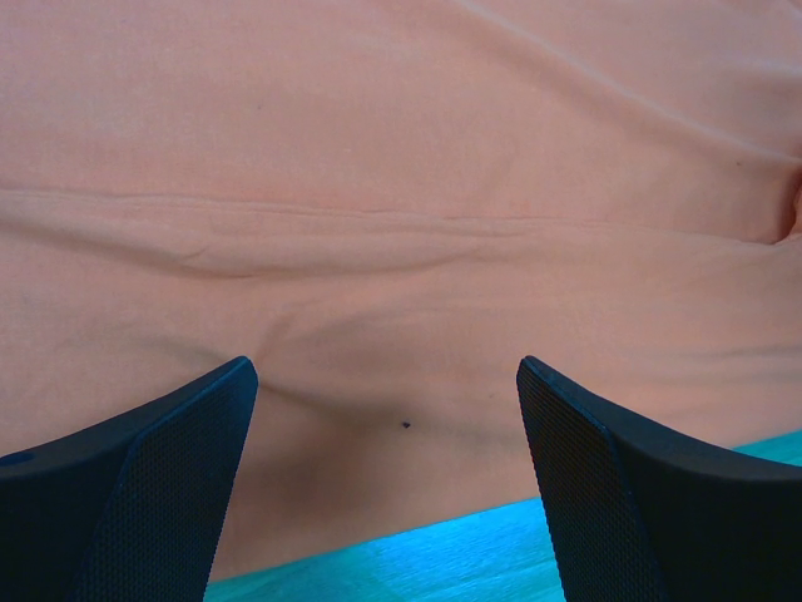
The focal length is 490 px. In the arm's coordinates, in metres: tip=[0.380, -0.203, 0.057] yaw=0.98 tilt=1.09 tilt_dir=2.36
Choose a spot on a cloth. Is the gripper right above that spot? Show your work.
Cloth: pixel (385, 200)
Where the gripper would land: (352, 375)
Gap right in the image ≈ 0.013 m
Gap up in the image ≈ 0.071 m
Image right, in the arm's axes = (cos(yaw), sin(yaw)) = (cos(0.98), sin(0.98)) = (0.557, 0.830)
Image up, in the arm's axes = (-sin(yaw), cos(yaw)) = (-0.830, 0.557)
Move = gap right × image right + gap up × image up = 0.013 × (0.557, 0.830) + 0.071 × (-0.830, 0.557) = (-0.052, 0.050) m
Goal = tip + move = (0.380, -0.203) + (-0.052, 0.050) = (0.328, -0.153) m
Length of the move = √((-0.052)² + 0.050²) = 0.072 m
Lined up (within 0.02 m)? 0.072 ≥ 0.02, so no
